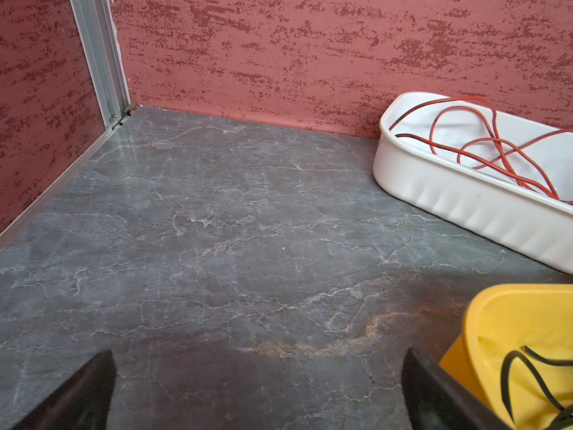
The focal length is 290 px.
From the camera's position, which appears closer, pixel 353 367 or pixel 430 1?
pixel 353 367

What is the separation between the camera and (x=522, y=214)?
0.272 m

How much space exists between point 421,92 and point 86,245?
436mm

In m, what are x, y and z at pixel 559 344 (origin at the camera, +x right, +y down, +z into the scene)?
(0.191, 0.085, 0.231)

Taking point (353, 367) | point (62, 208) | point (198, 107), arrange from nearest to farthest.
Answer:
point (353, 367), point (62, 208), point (198, 107)

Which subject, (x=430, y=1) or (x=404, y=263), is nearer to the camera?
(x=404, y=263)

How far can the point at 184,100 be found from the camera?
0.439m

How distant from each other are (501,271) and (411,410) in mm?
244

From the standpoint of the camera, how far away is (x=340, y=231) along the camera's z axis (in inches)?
11.44

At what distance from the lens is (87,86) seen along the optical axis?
1.237 ft

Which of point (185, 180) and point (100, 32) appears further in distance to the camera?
point (100, 32)

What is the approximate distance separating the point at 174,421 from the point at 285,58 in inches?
15.28

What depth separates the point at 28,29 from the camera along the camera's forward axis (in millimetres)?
275

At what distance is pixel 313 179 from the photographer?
34.2 centimetres

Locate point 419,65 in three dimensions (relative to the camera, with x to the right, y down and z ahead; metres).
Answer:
(0.170, -0.183, 0.388)

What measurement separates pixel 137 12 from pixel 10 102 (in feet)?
0.631

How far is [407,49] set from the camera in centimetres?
37.7

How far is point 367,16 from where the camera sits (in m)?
0.354

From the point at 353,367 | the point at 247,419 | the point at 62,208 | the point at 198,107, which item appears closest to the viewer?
the point at 247,419

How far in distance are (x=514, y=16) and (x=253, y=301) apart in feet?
1.363

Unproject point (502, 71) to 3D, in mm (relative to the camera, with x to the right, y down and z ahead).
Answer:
(272, -171, 391)

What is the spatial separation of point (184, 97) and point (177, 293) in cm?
32.5

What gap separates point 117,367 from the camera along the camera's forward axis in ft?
0.586
